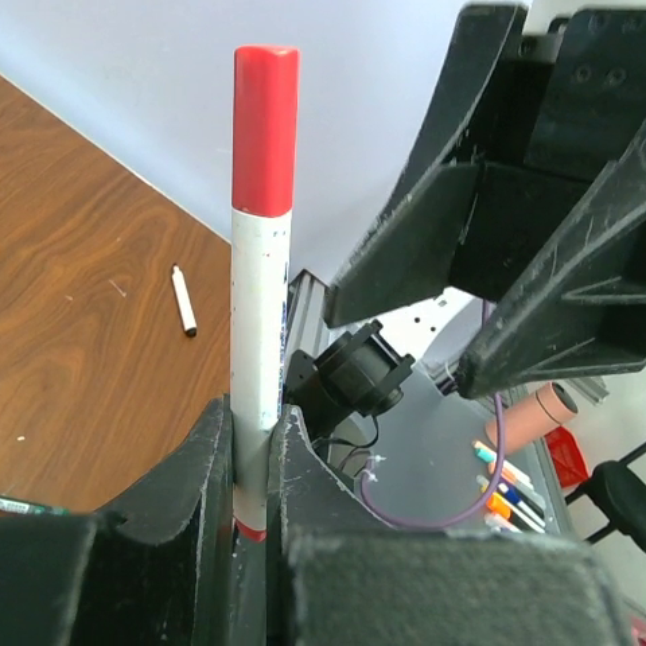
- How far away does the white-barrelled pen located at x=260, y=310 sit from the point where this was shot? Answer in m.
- 0.111 m.
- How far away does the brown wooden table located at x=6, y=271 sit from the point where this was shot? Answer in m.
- 0.490 m.
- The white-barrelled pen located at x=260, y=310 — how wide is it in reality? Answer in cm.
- 1.2 cm.
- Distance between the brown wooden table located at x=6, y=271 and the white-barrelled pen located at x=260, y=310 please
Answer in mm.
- 460 mm.
